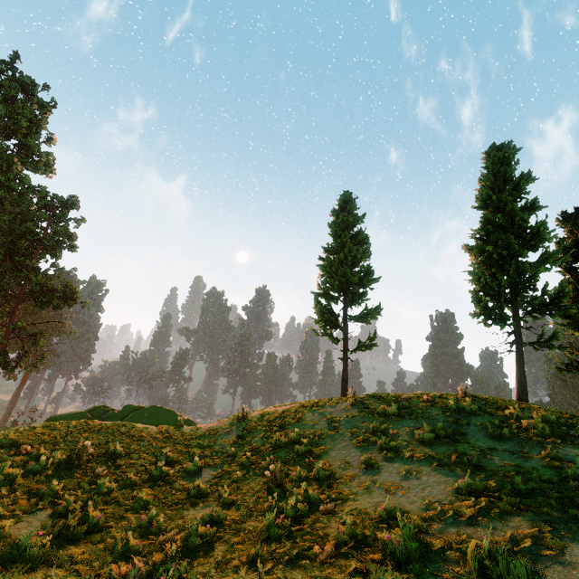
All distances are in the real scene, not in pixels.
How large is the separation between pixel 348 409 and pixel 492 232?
43.1 feet

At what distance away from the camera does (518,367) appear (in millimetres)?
14789

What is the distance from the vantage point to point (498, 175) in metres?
17.8

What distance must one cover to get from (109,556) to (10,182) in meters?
39.7

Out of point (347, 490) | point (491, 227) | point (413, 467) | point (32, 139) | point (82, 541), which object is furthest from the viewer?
point (32, 139)

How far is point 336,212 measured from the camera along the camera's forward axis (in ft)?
78.2

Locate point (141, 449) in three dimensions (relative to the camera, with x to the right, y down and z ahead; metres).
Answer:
(-6.09, 6.58, 11.92)

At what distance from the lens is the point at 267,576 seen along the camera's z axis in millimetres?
4227

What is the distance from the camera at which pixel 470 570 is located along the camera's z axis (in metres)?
3.76

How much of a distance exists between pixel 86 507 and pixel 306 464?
250 inches

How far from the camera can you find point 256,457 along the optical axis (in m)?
11.6

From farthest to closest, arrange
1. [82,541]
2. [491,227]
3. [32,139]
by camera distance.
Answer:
[32,139]
[491,227]
[82,541]

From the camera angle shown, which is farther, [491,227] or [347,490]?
[491,227]

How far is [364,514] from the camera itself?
20.4 feet

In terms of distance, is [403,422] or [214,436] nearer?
[403,422]

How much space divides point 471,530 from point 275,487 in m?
5.59

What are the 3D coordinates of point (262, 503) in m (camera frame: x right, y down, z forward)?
(-0.74, 5.90, 7.98)

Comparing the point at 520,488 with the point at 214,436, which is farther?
the point at 214,436

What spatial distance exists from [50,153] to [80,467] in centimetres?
4083

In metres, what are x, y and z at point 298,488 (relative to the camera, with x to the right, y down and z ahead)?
(0.27, 5.67, 8.23)

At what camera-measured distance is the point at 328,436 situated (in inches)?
467

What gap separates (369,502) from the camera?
6.81 meters

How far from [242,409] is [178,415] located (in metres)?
6.30
